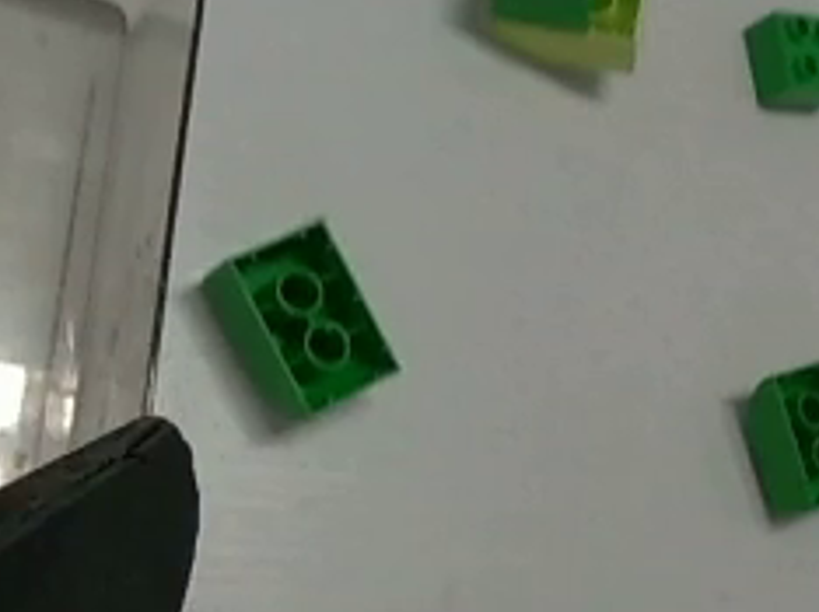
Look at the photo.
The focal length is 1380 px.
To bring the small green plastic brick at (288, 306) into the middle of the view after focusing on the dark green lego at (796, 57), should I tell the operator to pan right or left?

Left

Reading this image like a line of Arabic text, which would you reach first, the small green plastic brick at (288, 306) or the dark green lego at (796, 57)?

The dark green lego

